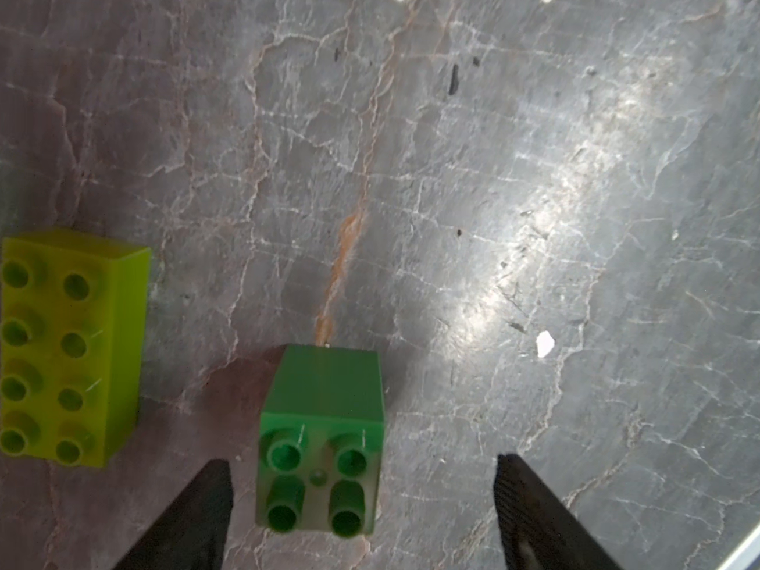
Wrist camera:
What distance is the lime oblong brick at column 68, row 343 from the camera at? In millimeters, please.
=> ~110 millimeters
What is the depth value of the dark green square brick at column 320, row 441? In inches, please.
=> ~3.8 inches
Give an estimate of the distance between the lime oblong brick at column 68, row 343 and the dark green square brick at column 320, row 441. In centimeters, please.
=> ~7.6 centimeters
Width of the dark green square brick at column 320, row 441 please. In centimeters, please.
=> ~3.1 centimeters
